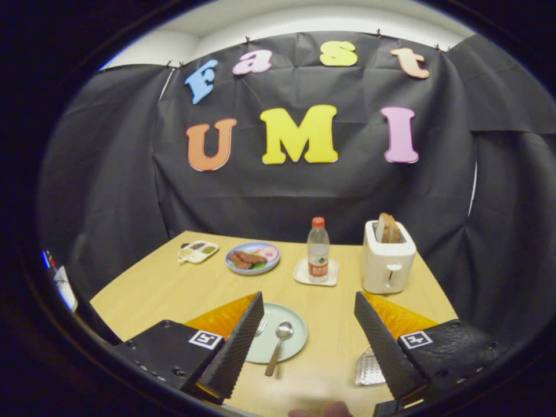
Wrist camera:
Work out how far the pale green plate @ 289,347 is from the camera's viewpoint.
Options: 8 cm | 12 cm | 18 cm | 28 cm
28 cm
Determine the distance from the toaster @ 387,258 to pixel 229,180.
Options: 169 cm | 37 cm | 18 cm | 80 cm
80 cm
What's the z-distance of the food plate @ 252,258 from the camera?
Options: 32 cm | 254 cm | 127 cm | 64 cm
64 cm
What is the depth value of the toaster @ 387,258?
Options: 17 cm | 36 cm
36 cm
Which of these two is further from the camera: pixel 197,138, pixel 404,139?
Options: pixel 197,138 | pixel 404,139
pixel 197,138
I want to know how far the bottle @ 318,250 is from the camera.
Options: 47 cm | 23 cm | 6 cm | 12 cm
47 cm
